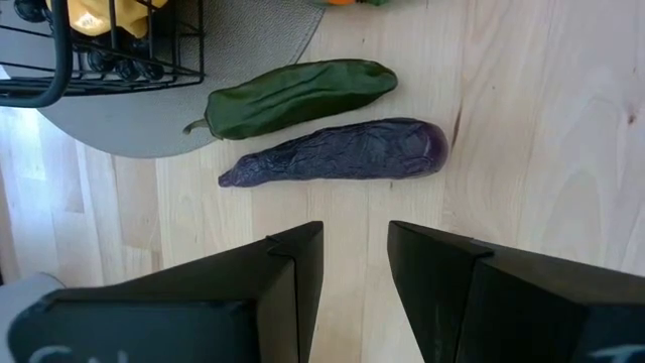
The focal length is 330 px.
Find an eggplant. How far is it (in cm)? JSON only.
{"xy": [338, 151], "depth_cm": 18.4}
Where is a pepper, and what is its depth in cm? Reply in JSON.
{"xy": [301, 96], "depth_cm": 18.9}
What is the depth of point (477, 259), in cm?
5.8
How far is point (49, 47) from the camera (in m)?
0.266
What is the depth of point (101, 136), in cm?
27.7
